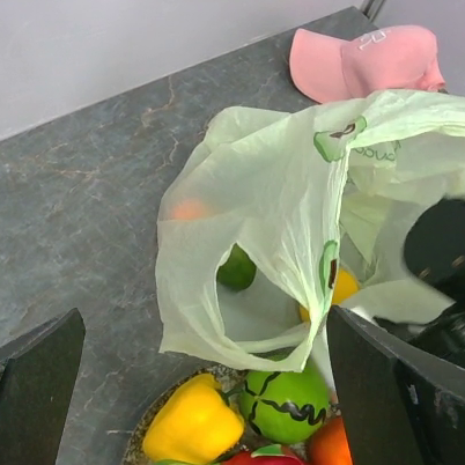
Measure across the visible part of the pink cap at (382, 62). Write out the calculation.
Actual size ~ 22.8 cm
Edges: (290, 66), (437, 61)
Size in pixels = sqrt((437 - 290)**2 + (66 - 61)**2) = 147 px
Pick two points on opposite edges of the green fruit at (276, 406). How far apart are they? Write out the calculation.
Actual size ~ 8.1 cm
Edges: (241, 412), (328, 398)
Size in pixels = sqrt((328 - 241)**2 + (412 - 398)**2) = 88 px
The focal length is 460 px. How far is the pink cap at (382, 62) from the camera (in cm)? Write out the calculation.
Distance = focal length * actual size / size in pixels = 460 * 22.8 / 147 = 71.3 cm
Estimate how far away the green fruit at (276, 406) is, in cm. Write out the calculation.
Distance = focal length * actual size / size in pixels = 460 * 8.1 / 88 = 42.3 cm
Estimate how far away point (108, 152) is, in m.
0.584
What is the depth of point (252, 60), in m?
0.712
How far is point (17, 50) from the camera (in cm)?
48.7
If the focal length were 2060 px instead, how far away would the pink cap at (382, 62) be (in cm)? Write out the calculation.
Distance = focal length * actual size / size in pixels = 2060 * 22.8 / 147 = 319.5 cm
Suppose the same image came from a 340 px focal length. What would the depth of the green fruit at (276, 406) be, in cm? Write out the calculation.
Distance = focal length * actual size / size in pixels = 340 * 8.1 / 88 = 31.3 cm
